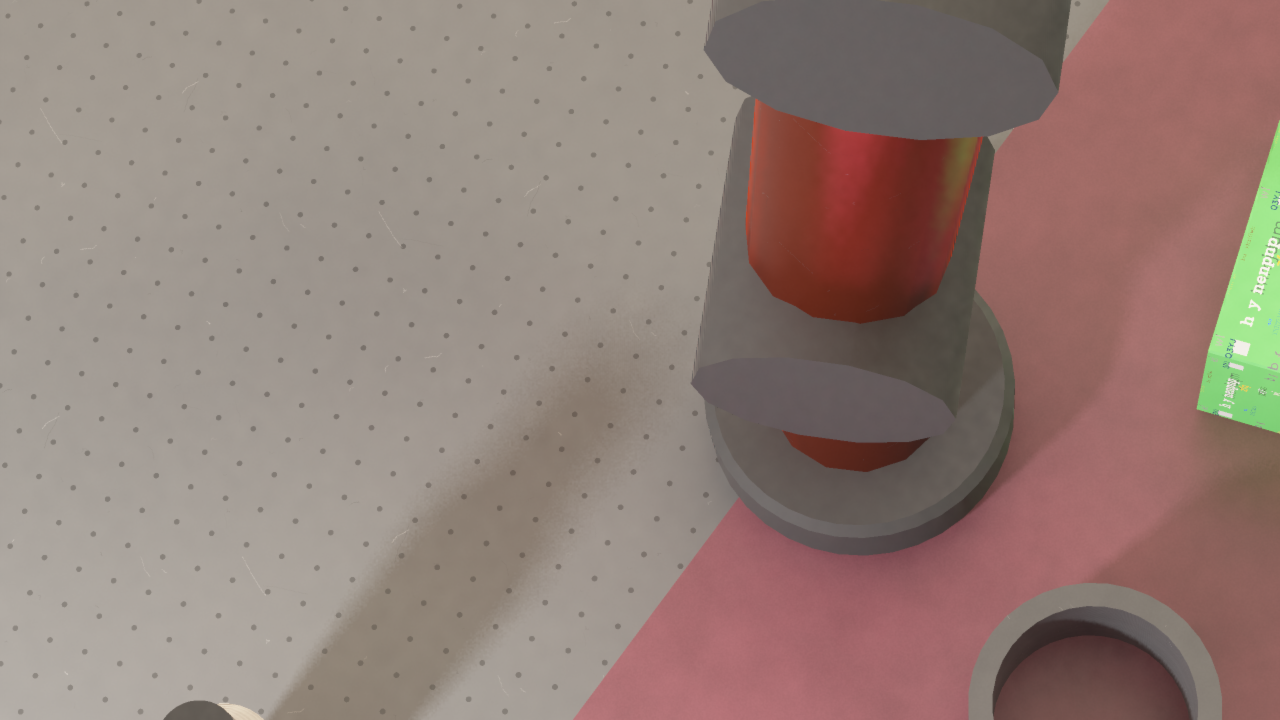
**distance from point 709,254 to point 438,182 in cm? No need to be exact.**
12

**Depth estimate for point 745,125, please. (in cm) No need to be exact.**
118

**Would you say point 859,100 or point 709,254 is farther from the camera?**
point 709,254

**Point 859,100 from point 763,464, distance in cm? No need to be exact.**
42

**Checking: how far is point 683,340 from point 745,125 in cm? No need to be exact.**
20

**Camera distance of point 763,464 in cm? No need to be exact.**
131

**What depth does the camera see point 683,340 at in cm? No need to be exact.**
136

